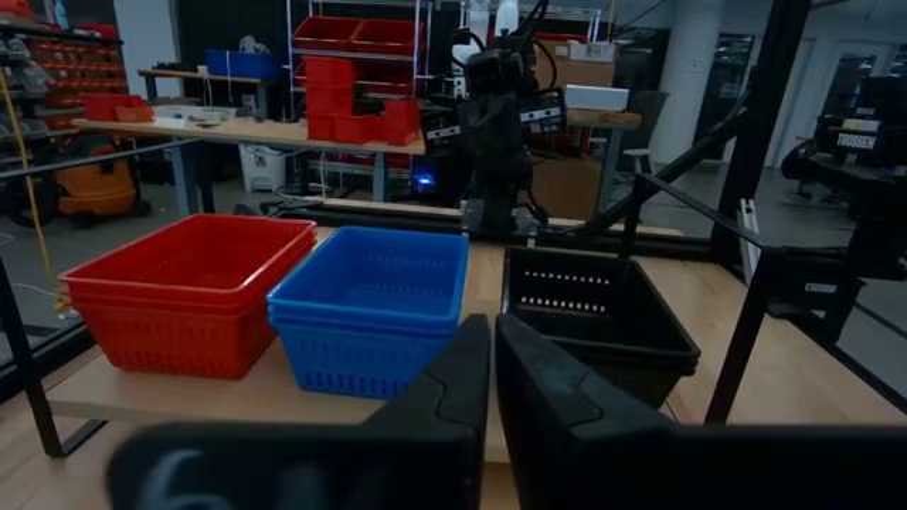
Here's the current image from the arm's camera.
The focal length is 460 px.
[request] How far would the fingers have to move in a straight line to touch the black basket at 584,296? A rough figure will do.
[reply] 12 in.
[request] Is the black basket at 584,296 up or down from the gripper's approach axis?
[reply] Down.
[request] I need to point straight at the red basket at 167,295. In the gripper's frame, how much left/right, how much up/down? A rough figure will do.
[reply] Left 7 in, down 2 in.
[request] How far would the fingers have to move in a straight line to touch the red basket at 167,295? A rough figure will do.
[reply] 9 in.
